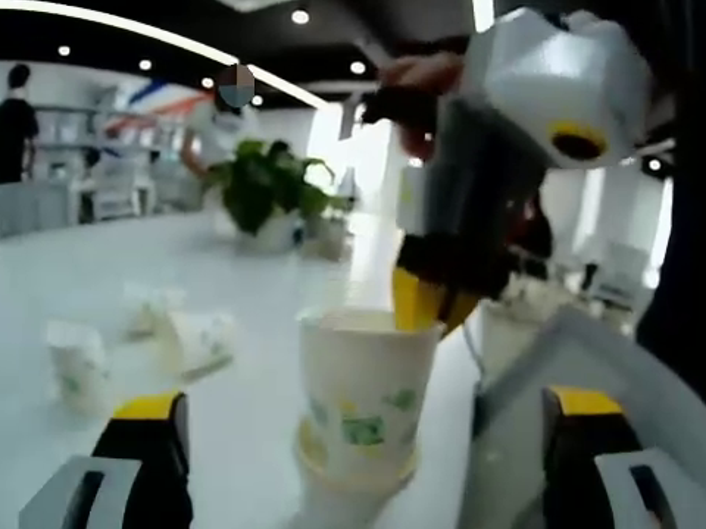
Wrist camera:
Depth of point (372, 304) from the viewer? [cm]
It's about 60.1 centimeters away.
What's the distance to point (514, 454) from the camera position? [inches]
9.3 inches.
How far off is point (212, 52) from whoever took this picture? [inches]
Its depth is about 123.7 inches.
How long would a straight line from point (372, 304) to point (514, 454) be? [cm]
About 39.9 centimeters apart.
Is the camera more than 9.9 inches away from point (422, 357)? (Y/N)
N
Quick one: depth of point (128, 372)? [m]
About 0.268 meters.
